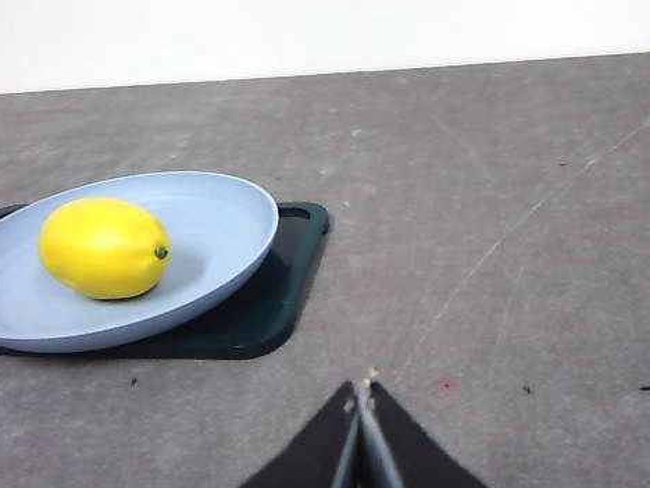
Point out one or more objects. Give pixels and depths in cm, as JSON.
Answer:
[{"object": "plate", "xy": [220, 221], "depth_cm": 43.5}]

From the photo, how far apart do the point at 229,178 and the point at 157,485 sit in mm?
236

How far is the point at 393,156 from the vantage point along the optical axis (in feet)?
1.763

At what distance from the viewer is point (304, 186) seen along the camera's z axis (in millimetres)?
505

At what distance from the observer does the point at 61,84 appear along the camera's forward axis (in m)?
0.830

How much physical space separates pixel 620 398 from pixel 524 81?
46.6 centimetres

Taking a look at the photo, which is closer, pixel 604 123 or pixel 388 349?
pixel 388 349

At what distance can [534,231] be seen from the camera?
40.4 cm

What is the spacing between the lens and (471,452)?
259mm

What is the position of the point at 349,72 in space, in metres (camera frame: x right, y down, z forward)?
(0.030, -0.205, 0.765)

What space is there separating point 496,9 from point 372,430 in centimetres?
69.1

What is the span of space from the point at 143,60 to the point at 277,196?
398mm

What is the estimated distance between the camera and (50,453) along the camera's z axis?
11.42 inches

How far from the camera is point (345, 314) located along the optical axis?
13.92 inches

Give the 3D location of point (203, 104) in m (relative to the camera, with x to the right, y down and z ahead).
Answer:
(-0.134, -0.154, 0.716)

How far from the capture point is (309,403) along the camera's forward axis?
29.7 centimetres
